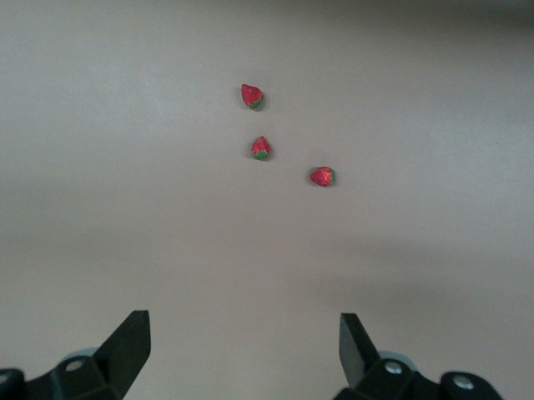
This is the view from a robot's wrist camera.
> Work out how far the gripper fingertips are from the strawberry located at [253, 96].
Estimated at 40.2 cm.
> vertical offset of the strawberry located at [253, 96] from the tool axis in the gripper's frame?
Move the gripper 18.2 cm up.
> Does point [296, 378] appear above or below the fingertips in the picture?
Point [296, 378] appears below the fingertips in the picture.
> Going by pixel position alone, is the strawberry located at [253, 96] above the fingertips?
Yes.
